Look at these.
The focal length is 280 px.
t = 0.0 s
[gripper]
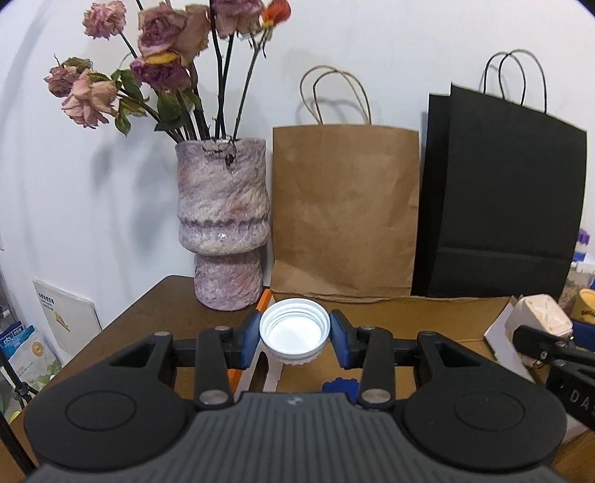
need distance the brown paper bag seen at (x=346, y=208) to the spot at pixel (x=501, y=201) 8.4 in
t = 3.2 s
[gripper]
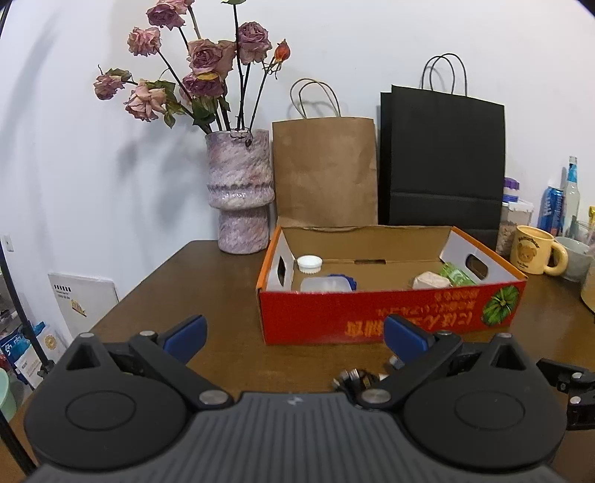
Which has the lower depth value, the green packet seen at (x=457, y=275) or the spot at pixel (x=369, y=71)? The green packet seen at (x=457, y=275) sits closer.
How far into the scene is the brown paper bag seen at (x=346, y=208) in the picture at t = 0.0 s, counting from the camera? 14.3 in or so.
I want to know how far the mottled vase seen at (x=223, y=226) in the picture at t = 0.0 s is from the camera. I'd say 13.5 in.
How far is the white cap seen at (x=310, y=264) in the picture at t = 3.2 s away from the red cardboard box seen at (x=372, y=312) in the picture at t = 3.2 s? Around 7.9 in.
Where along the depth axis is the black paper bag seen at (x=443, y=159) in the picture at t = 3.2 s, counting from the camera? It's 17.7 in away.
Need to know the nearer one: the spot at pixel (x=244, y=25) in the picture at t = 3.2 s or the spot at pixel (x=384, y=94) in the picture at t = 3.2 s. Going with the spot at pixel (x=244, y=25) in the picture at t = 3.2 s.
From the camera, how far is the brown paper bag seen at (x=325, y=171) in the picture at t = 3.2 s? 20.8 in from the camera.
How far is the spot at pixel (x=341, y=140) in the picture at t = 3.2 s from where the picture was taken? Maybe 20.1 in.
